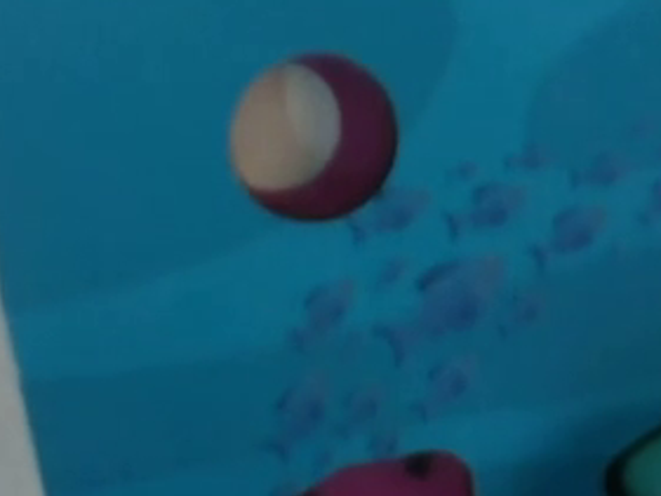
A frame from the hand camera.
**Question:** What's the depth to point (x=83, y=41)?
A) 10.1cm
B) 17.0cm
C) 48.3cm
D) 28.7cm
**Answer:** A)

**Question:** What's the depth to point (x=346, y=123)?
A) 4.9cm
B) 10.0cm
**Answer:** B)

**Question:** What's the depth to point (x=170, y=330)?
A) 4.9cm
B) 15.2cm
C) 10.4cm
D) 7.2cm
**Answer:** C)

